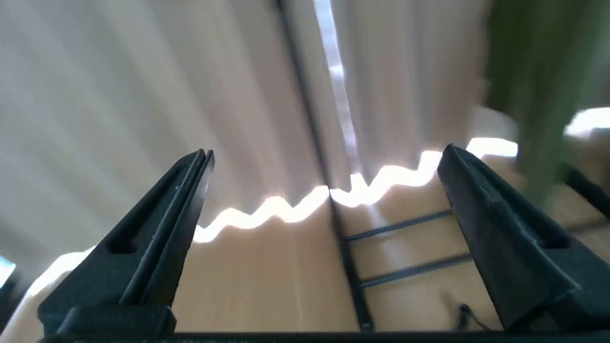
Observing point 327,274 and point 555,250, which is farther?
point 327,274

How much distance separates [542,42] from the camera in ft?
1.745

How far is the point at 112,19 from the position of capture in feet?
2.063

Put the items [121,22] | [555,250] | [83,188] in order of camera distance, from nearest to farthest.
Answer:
[555,250]
[121,22]
[83,188]

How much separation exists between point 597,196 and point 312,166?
794 mm

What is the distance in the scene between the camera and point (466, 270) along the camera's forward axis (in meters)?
0.807

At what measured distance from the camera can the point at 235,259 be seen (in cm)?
101.8

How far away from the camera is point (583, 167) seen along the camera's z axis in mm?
919

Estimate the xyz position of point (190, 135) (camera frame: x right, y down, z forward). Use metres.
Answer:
(-0.291, -0.089, 0.821)

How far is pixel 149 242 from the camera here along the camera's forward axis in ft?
0.385

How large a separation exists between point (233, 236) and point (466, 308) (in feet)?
2.395

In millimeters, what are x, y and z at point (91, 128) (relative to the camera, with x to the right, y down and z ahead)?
(-514, -101, 762)

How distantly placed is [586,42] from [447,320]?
24.55 inches

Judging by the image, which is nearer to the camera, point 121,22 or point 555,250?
point 555,250

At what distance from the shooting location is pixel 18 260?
1029mm

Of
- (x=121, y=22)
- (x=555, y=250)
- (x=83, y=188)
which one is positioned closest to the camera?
(x=555, y=250)

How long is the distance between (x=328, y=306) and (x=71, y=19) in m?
0.880

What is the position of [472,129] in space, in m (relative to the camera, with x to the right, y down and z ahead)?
(0.510, -0.119, 0.915)

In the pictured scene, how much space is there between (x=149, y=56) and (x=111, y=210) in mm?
518

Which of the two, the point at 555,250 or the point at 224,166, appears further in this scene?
the point at 224,166

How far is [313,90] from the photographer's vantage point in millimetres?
791

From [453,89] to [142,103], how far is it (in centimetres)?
79.4

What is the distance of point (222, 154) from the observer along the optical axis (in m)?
0.887
